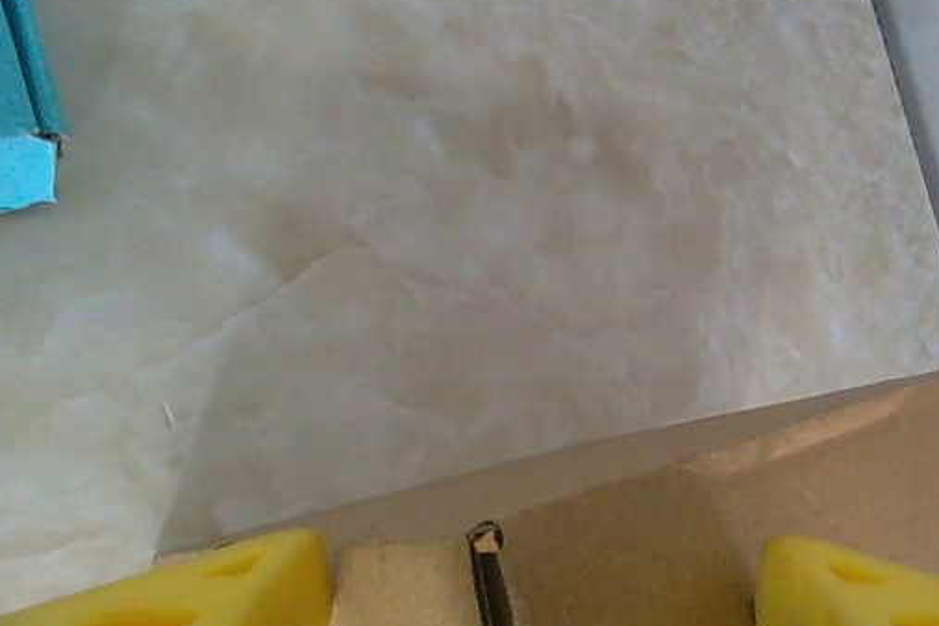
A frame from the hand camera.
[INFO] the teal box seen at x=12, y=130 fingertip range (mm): 152
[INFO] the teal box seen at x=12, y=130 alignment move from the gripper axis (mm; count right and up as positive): -117, 37
